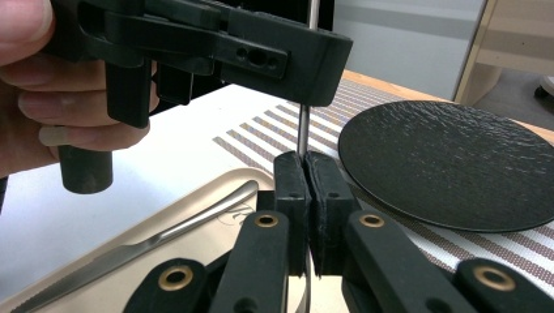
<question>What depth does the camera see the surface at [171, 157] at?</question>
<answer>roughly 356 millimetres</answer>
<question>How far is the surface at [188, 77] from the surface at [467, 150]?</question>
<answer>roughly 302 millimetres</answer>
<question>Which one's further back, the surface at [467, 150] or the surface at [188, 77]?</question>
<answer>the surface at [467, 150]</answer>
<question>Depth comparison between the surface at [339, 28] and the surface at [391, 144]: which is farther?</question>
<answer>the surface at [339, 28]</answer>
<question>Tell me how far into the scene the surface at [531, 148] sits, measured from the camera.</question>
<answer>roughly 284 millimetres</answer>
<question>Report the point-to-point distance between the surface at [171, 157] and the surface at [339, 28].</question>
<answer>roughly 1458 millimetres</answer>
